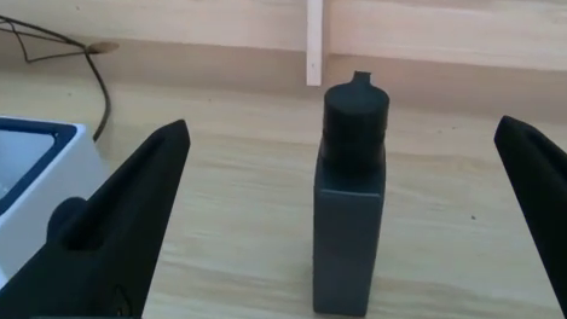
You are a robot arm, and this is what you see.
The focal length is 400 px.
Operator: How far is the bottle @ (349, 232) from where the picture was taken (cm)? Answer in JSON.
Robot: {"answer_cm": 19.7}
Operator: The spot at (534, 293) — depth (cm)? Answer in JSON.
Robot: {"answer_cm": 25.2}
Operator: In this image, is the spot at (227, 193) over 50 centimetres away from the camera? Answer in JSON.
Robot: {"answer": false}
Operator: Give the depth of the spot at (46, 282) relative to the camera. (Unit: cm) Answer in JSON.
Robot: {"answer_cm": 7.3}
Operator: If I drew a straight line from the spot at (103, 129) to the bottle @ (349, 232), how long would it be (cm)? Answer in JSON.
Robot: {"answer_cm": 33.2}
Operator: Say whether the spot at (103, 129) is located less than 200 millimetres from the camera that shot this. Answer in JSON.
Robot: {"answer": false}
